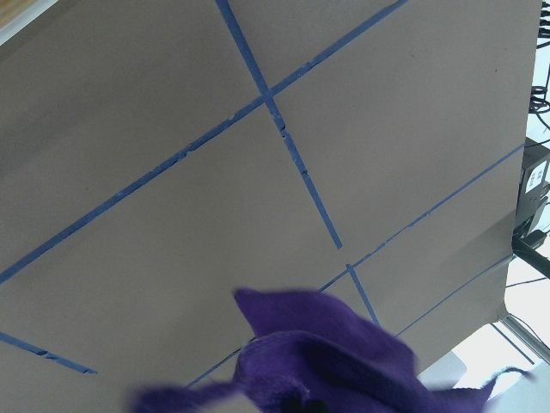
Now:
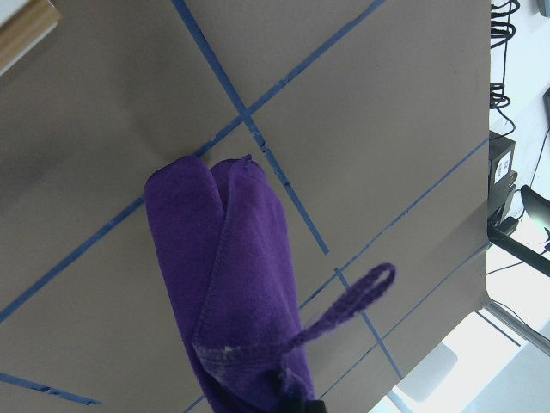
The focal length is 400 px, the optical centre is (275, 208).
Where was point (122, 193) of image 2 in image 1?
[133, 165]
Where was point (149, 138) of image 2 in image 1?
[164, 111]
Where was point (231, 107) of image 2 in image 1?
[253, 86]
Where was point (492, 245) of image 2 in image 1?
[516, 257]
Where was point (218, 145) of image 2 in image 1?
[236, 125]
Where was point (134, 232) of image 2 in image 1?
[143, 206]
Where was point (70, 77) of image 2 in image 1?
[87, 40]
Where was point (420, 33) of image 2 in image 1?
[462, 25]
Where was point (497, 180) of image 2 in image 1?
[528, 189]
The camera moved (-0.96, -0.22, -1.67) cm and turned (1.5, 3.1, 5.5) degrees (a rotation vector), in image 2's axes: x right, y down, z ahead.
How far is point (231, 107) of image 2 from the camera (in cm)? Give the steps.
Match in image 1: (253, 86)
Lens distortion: small
With the camera's turn undone = (253, 86) rotated by (-1.5, -3.1, -5.5) degrees = (220, 100)
Parallax in x = 220 − 231 = -11 px
Pixels from centre = 220 − 275 = -55 px
Depth = (focal length × move right − pixels from centre × move ahead) ÷ parallax = (400 × (-0.96) − (-55) × (-1.67)) ÷ (-11) = (-384 − 91.85) ÷ (-11) = -475.85 ÷ (-11) = 43.3 cm
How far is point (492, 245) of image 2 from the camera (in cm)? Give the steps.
Match in image 1: (516, 257)
Lens distortion: small
With the camera's turn undone = (516, 257) rotated by (-1.5, -3.1, -5.5) degrees = (492, 244)
Parallax in y = 244 − 245 = -1 px, too small to triangulate
Estimated depth ≈ 115.0 cm
